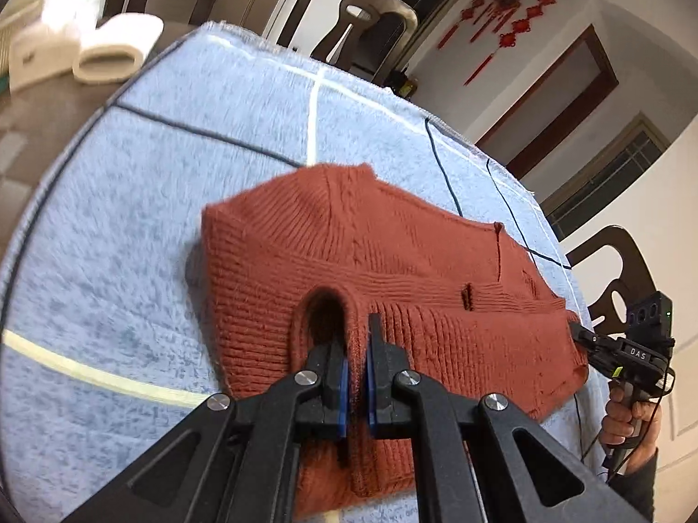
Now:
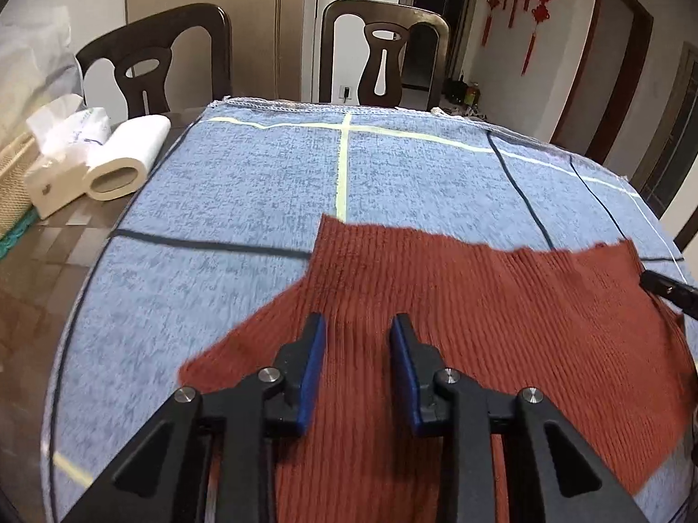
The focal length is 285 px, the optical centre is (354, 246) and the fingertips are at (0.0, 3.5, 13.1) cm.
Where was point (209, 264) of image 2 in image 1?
[207, 147]
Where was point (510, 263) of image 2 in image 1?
[427, 211]
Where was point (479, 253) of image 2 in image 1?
[406, 197]
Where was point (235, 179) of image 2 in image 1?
[227, 91]
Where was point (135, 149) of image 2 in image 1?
[137, 39]
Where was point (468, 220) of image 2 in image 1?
[401, 173]
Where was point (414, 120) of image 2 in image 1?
[373, 92]
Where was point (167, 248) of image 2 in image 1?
[166, 127]
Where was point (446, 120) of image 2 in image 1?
[396, 99]
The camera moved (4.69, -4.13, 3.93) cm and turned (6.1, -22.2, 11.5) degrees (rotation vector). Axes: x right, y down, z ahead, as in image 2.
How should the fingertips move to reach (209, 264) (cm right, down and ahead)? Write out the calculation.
Same point in image 1: (207, 147)
Lens distortion: too large to triangulate
Estimated depth ≈ 14.7 cm
Right of the camera ≈ -8.3 cm
Down from the camera ≈ 1.0 cm
Offset = (right, down, depth) - fingertips = (-8.3, 1.0, 14.7) - (0.0, 3.5, 13.1) = (-8.3, -2.5, 1.6) cm
Between the fingers? no
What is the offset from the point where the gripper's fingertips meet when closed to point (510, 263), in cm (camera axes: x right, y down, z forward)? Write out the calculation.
Same point in image 1: (427, 211)
Lens distortion: too large to triangulate
Estimated depth ≈ 16.9 cm
Right of the camera ≈ 10.4 cm
Down from the camera ≈ 1.1 cm
Offset = (right, down, depth) - fingertips = (10.4, 1.1, 16.9) - (0.0, 3.5, 13.1) = (10.4, -2.4, 3.8) cm
Between the fingers? no
